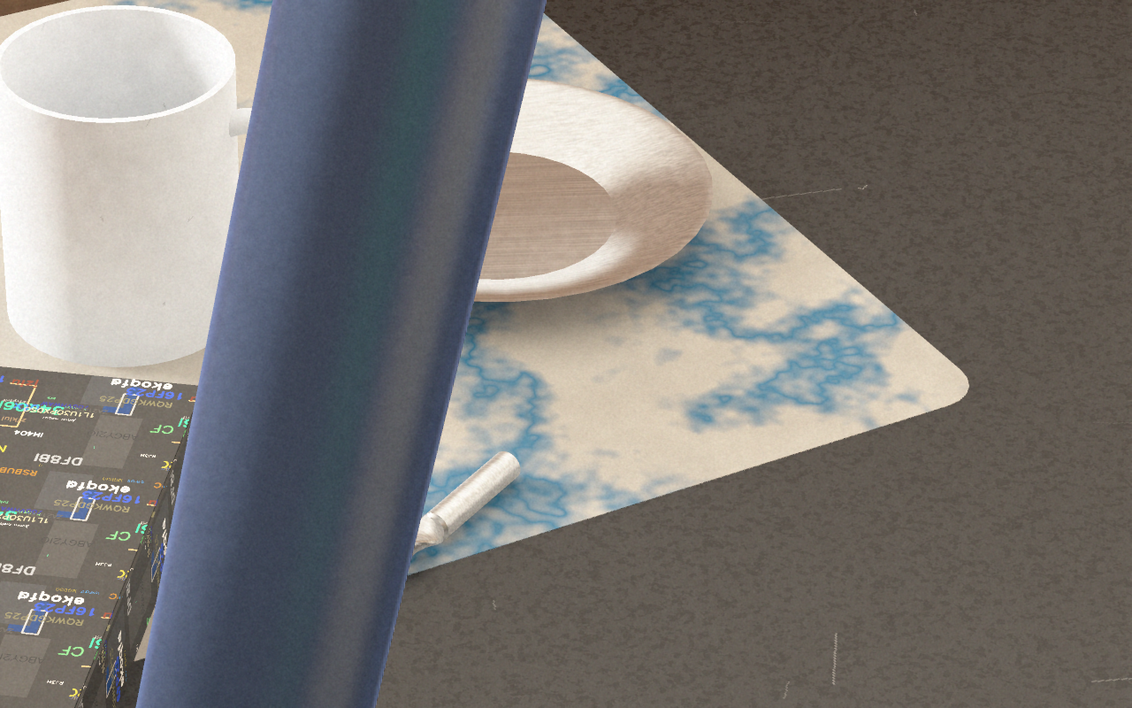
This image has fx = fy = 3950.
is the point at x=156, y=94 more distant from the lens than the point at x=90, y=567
yes

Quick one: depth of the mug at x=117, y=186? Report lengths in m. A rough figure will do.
roughly 1.5 m

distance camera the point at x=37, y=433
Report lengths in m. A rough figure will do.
roughly 1.4 m

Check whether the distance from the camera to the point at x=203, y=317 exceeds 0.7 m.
yes

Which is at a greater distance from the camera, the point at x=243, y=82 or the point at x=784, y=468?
the point at x=243, y=82

